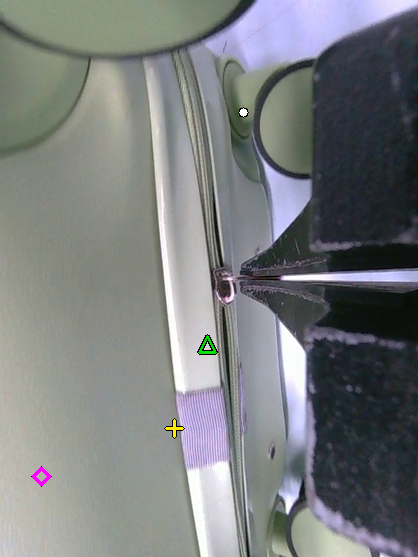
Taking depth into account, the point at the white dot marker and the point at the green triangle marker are 12.3 centimetres apart.
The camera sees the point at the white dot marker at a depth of 18.0 centimetres.
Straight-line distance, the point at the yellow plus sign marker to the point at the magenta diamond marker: 5.0 centimetres.
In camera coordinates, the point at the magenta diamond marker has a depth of 9.5 centimetres.
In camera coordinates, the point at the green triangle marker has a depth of 13.8 centimetres.
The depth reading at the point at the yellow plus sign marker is 13.2 centimetres.
